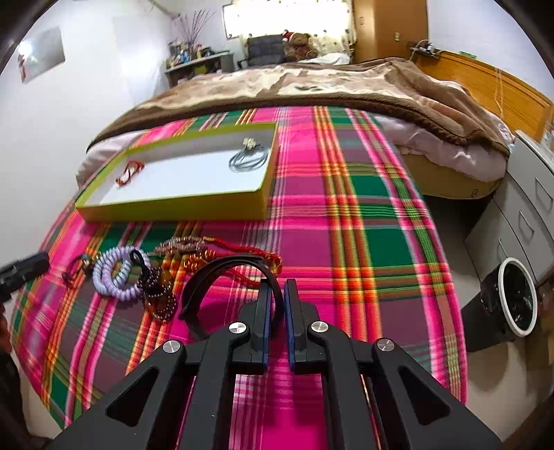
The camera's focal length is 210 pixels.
**If I'm looking through this camera, how far away is the point at (273, 164)?**
Close to 0.217 metres.

**How distant is the point at (204, 355) from the point at (273, 164)?**
I'd say 0.194 metres.

**What's the camera depth reading for the point at (360, 160)?**
Roughly 0.234 metres.

**Depth estimate for the point at (419, 198), please.**
I'd say 0.185 metres.

**distance camera the point at (328, 128)**
0.299 metres or so.

**Check whether the distance from the camera to the point at (287, 133) is below 0.7 metres.**
yes

**Tell me the distance from the camera to the point at (204, 355).**
Its depth is about 0.061 metres.

